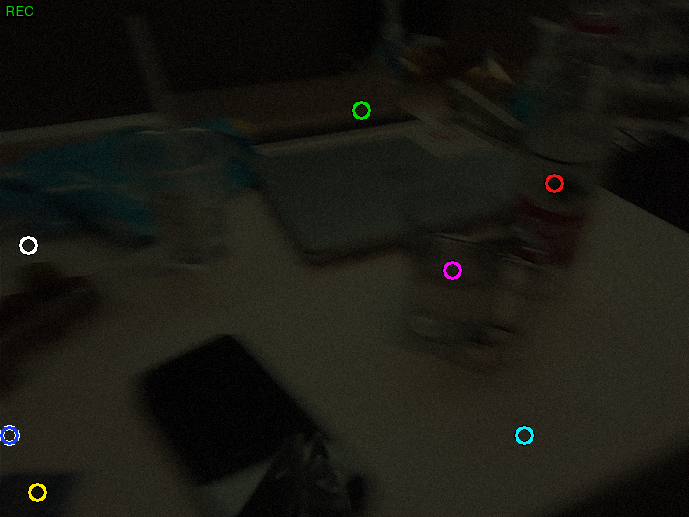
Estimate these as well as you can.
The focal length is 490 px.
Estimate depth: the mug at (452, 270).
Around 32.9cm.
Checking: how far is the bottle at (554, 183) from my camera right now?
Depth: 36.6cm.
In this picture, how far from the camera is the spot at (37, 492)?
27.4cm from the camera.
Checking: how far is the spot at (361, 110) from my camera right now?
Looks like 82.3cm.
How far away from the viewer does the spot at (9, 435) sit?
The spot at (9, 435) sits about 30.8cm away.
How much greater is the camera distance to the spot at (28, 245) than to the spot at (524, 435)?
17.2cm, approximately.
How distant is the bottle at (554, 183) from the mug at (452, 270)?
Somewhere around 11.2cm.
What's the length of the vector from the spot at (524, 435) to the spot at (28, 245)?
Close to 48.1cm.
